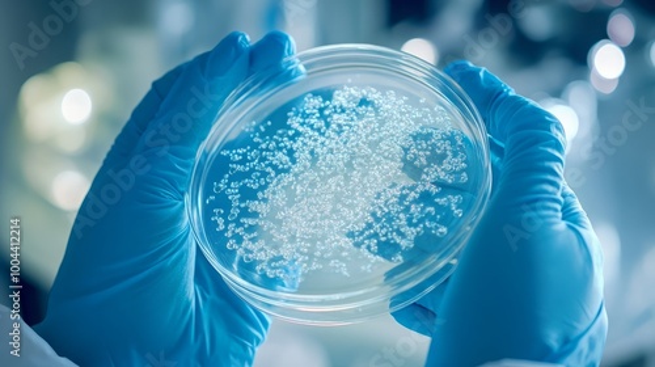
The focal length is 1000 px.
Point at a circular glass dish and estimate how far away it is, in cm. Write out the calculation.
Position in the image: (339, 184)
Edges: (203, 252), (478, 115)
Apparent size = √((478 - 203)² + (252 - 115)²) = 307 px
Actual size ≈ 9.1 cm
Depth = focal length × actual size / apparent size = 1000 × 9.1 / 307 = 29.6 cm
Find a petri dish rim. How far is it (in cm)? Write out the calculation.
Position in the image: (322, 64)
Edges: (278, 316), (396, 51)
Apparent size = √((396 - 278)² + (316 - 51)²) = 290 px
Actual size ≈ 8.8 cm
Depth = focal length × actual size / apparent size = 1000 × 8.8 / 290 = 30.3 cm
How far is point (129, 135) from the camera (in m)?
0.326
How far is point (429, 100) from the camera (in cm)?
30.5
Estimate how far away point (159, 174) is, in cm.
31.4
